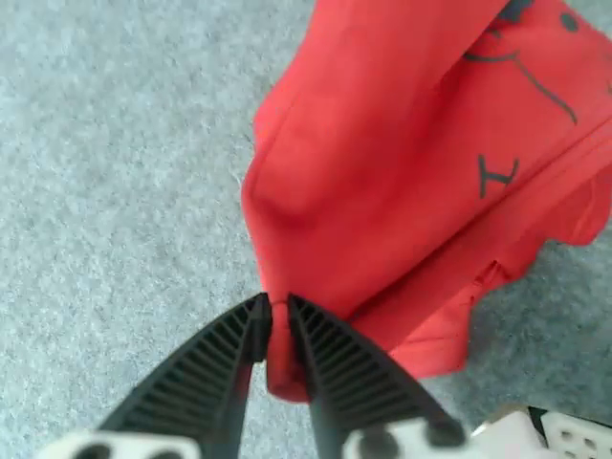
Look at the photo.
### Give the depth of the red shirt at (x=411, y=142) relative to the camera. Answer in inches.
6.0 inches

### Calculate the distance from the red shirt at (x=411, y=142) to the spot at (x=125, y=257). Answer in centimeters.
23.3 centimeters

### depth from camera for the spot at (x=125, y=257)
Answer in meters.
0.309 meters

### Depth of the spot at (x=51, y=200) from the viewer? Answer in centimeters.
33.2 centimeters

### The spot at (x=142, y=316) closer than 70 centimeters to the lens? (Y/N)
Y

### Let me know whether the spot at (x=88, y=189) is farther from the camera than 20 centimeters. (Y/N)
Y

